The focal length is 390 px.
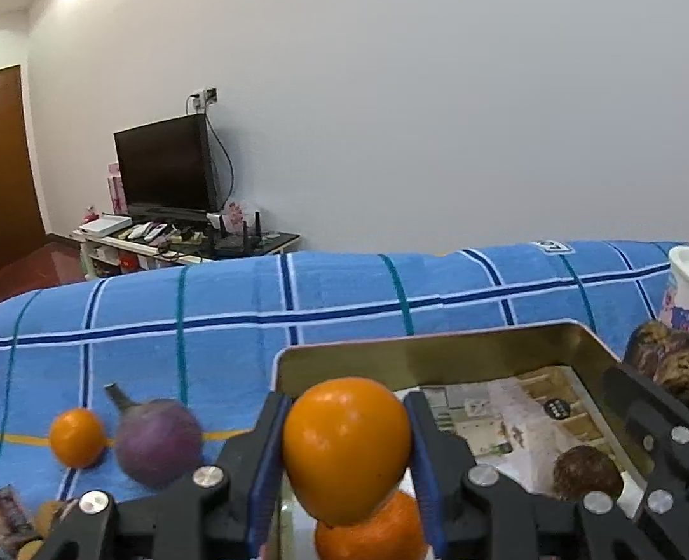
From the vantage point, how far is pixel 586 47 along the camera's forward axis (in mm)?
790

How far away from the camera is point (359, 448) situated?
3.39 inches

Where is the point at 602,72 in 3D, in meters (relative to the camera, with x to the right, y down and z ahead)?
(0.715, -0.596, 0.793)

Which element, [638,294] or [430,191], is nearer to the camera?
[638,294]

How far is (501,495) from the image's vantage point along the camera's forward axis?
0.064m

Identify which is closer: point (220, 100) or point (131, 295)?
point (131, 295)

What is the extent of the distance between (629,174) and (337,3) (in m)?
1.084

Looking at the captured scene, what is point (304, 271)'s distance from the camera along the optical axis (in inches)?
11.04

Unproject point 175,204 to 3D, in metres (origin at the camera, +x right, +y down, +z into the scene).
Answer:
(-0.802, -0.369, 1.710)

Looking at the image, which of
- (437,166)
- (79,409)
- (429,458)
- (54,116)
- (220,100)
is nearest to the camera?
(429,458)

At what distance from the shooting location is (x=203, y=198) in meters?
1.600

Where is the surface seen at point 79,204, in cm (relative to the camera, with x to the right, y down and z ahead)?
(-218.4, -65.8, 263.9)

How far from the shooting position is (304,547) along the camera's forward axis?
0.148 metres

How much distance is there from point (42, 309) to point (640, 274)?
0.535 metres

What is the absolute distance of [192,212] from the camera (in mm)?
1641

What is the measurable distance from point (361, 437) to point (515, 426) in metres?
0.165

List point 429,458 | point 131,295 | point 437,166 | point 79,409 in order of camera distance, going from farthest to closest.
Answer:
point 437,166 → point 131,295 → point 79,409 → point 429,458

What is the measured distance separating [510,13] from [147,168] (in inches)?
67.61

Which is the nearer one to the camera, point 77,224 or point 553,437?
point 553,437

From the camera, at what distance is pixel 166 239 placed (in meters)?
1.559

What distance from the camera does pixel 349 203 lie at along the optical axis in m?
1.406

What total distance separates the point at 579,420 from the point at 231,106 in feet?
5.478

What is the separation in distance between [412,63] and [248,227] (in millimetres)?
858
